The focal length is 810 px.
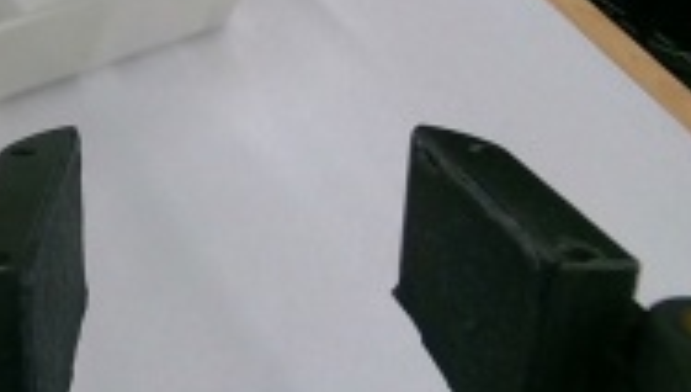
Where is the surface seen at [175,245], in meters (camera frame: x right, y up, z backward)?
(-0.055, -0.016, -0.258)

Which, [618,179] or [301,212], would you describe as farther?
[618,179]

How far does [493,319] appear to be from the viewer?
0.085 meters

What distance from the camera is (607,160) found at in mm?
390

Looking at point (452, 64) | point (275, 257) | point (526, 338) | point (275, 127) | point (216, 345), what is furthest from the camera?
point (452, 64)

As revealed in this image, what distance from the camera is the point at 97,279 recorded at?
0.782 feet

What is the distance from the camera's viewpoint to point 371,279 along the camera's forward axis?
0.288 metres

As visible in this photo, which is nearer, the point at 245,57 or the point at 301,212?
the point at 301,212

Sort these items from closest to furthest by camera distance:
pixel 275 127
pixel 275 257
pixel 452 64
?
pixel 275 257
pixel 275 127
pixel 452 64

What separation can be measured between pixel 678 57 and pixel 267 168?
166.1 centimetres

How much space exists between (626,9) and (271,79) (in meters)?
1.692

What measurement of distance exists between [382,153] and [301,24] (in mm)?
72

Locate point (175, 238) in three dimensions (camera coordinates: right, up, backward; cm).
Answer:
(-5.6, -1.4, -26.0)

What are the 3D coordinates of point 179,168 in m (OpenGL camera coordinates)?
(-0.058, 0.009, -0.277)

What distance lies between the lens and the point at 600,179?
14.94 inches

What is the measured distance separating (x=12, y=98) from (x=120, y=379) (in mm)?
105

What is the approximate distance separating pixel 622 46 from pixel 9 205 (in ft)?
1.471

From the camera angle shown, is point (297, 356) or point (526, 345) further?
point (297, 356)

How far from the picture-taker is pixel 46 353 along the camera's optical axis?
74 millimetres

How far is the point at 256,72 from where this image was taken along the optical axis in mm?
323

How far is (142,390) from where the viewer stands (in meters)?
0.226

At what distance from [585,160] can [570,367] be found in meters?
0.315

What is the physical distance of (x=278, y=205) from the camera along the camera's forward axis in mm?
288
